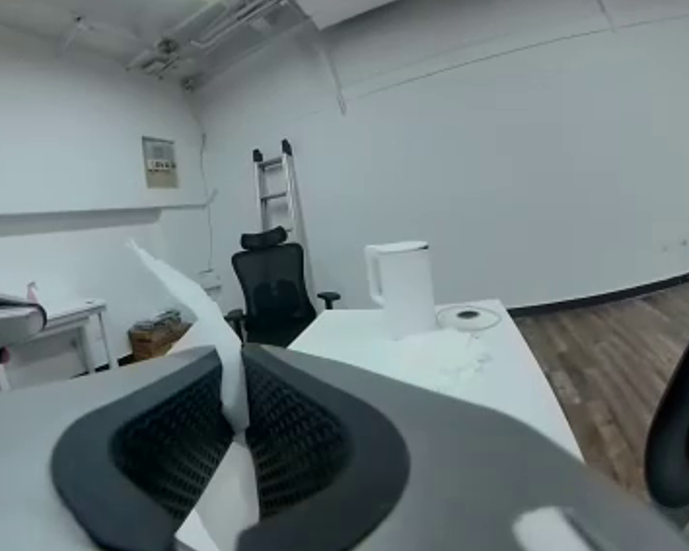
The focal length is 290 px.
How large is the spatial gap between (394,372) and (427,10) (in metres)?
2.682

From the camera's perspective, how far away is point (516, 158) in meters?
2.083

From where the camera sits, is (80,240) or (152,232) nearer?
(80,240)

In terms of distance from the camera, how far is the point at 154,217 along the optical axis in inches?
91.82

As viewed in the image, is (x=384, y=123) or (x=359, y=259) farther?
(x=359, y=259)

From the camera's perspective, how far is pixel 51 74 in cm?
114.1

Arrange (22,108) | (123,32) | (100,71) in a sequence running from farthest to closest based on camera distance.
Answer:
(100,71) > (123,32) > (22,108)

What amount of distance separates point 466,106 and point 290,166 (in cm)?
155.1

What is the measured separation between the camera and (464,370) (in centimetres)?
61.1

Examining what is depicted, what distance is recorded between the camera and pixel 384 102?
2214 mm

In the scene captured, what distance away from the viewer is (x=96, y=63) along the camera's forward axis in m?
1.481

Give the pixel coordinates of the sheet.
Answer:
(191,294)

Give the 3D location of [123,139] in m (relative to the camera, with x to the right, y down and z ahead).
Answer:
(-1.889, -1.148, 1.877)

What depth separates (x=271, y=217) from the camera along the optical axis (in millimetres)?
2747

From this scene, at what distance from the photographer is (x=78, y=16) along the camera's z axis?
95.7 centimetres

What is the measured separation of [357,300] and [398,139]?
4.663ft

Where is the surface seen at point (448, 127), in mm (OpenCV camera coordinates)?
(861, -1086, 2152)

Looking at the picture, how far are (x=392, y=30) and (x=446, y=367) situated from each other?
8.459 ft
